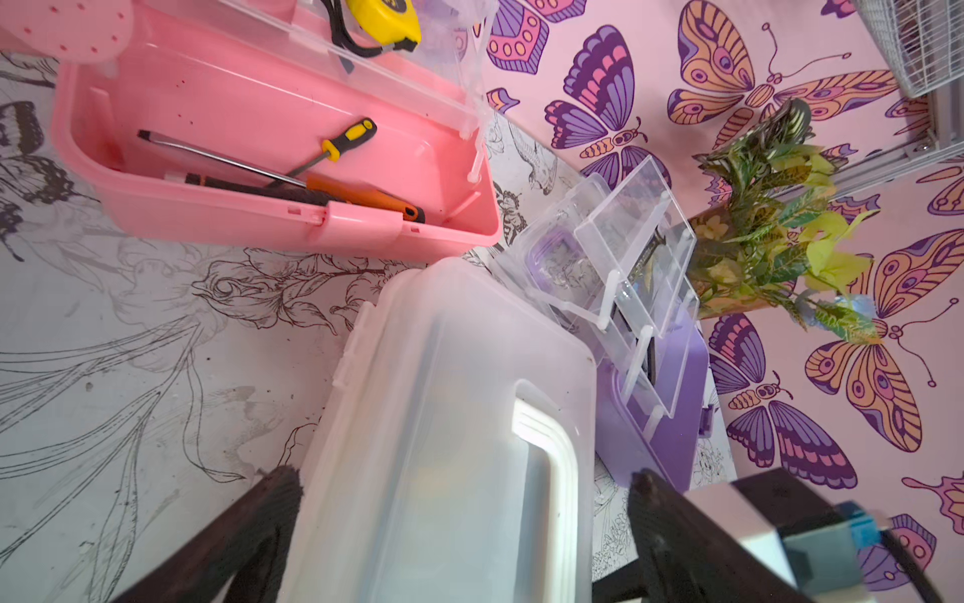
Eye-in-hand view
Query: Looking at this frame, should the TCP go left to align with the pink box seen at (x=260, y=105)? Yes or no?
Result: yes
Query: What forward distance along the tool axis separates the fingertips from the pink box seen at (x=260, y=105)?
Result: 9.7 in
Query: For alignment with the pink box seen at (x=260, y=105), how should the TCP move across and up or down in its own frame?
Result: 6.5 in left and 3.6 in up
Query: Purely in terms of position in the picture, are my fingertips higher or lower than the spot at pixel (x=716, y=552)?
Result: higher
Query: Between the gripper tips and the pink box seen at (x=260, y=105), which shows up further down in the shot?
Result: the gripper tips
